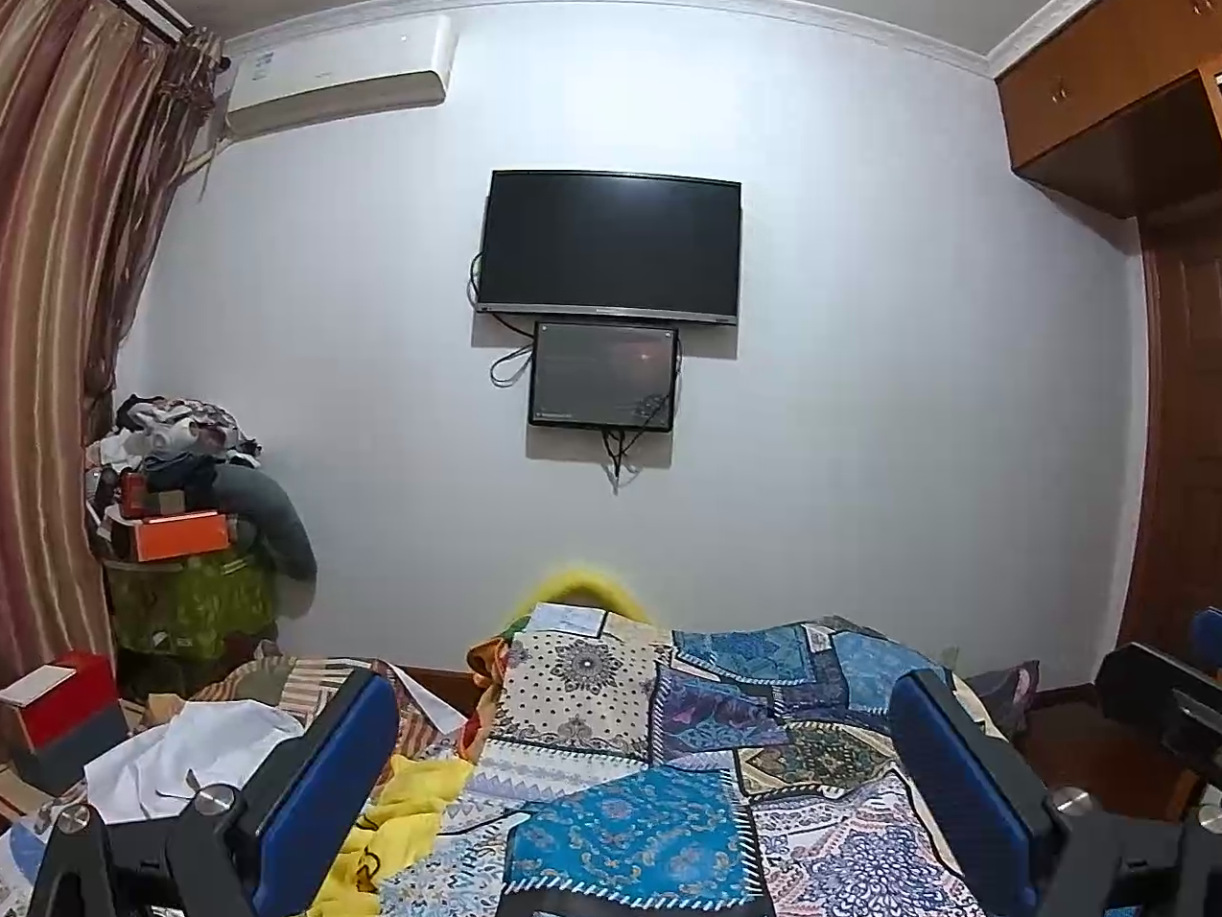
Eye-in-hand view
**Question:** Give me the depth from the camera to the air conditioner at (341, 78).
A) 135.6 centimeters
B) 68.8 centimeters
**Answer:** A

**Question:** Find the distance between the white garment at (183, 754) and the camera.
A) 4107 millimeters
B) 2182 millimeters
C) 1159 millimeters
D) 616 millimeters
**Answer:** D

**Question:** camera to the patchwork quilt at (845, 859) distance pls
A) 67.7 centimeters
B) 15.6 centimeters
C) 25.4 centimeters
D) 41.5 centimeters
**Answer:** D

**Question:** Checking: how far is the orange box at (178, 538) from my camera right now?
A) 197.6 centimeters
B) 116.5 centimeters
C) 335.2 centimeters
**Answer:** B

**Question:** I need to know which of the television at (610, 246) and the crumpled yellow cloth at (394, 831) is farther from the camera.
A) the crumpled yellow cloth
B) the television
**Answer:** B

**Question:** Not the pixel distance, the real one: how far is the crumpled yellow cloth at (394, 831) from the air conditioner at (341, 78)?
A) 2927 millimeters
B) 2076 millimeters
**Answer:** B

